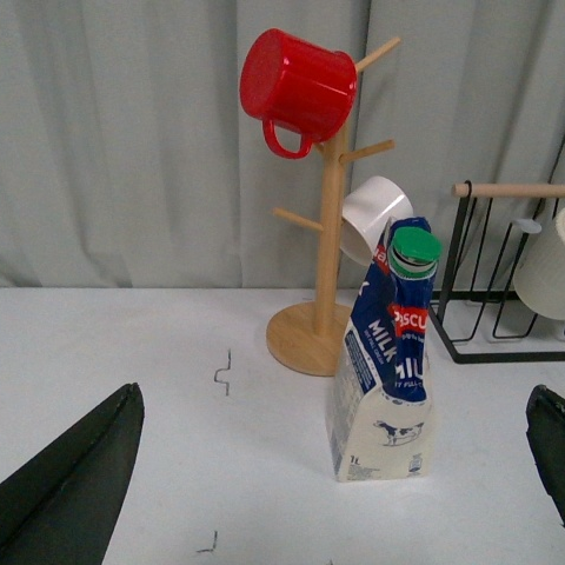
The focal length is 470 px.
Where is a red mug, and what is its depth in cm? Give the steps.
Pixel: (298, 85)
Opposite edges: (274, 152), (312, 44)
Span in the image = √((312 − 274)² + (152 − 44)²) = 114 px
Real span ≈ 8.5 cm
Depth = focal length × real span / span in the image = 470 × 8.5 / 114 = 35.0 cm
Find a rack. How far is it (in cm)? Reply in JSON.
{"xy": [470, 317], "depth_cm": 58.0}
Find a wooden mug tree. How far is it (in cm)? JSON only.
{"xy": [305, 332], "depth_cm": 52.7}
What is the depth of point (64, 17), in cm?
43.3
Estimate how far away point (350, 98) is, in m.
0.37
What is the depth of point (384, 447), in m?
0.35
